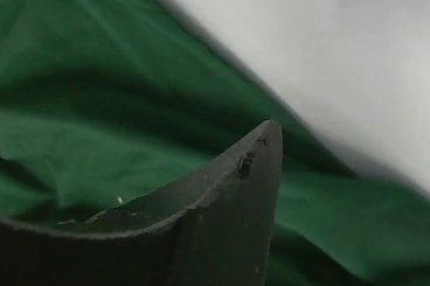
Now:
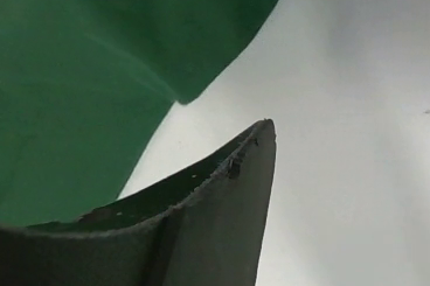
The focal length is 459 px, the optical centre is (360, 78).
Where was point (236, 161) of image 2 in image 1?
on the gripper
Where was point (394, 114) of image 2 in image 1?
out of view
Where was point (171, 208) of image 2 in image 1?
on the gripper
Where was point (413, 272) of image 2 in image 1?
out of view
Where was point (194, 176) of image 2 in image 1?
on the gripper
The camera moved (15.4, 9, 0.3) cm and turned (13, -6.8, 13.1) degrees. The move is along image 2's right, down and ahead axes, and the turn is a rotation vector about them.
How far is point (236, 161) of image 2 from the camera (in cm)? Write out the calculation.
Match in image 1: it moves with the camera, so can't triangulate
Depth ≈ 10.7 cm
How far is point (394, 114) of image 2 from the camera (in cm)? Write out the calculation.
Match in image 1: out of view, so can't triangulate
Depth ≈ 21.5 cm
